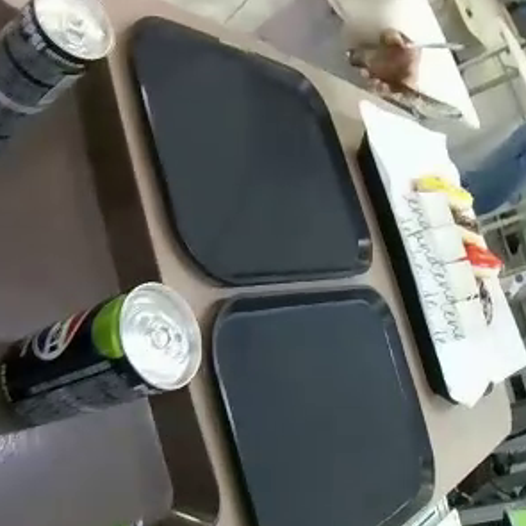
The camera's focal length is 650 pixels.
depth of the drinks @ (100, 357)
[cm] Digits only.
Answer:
28.7
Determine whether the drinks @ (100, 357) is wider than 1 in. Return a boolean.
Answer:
True
